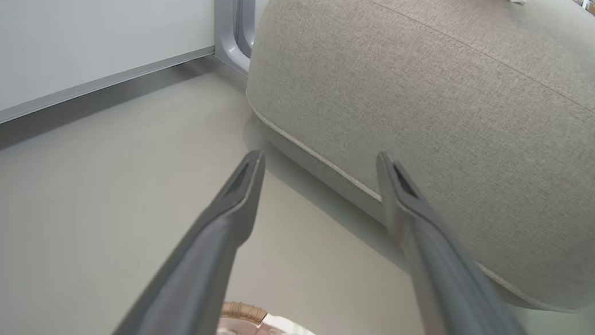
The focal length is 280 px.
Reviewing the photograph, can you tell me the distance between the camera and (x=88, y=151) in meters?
0.47

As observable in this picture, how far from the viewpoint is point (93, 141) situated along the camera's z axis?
1.582ft

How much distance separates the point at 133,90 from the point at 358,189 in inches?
19.85

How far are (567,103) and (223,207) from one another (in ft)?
1.03

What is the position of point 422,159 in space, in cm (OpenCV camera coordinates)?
(14.2, -0.9, 30.9)

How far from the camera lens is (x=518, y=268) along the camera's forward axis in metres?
0.32

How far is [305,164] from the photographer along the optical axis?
0.46m

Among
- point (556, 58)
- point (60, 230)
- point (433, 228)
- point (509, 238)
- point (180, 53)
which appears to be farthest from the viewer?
point (180, 53)

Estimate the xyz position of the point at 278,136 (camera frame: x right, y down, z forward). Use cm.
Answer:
(-2.9, -5.0, 44.5)

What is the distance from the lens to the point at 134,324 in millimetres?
57

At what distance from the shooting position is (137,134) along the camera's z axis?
0.51 meters

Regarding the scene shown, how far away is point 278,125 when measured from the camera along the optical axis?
42.6cm

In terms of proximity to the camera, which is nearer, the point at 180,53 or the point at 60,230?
the point at 60,230

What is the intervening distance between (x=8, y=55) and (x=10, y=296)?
29.7 cm

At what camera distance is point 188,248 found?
7.1 cm

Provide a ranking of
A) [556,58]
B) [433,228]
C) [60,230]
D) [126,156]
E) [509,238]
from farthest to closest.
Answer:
[126,156] > [60,230] > [509,238] > [556,58] > [433,228]

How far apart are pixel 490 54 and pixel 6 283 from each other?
1.909ft

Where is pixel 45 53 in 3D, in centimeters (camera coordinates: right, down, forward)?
(-35.5, -16.0, 38.7)

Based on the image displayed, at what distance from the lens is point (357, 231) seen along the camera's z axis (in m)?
0.48

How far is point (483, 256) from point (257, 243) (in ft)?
0.98

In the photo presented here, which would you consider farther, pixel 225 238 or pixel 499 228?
pixel 499 228

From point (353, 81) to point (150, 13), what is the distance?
0.39 meters

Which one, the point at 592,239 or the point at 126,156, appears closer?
the point at 592,239
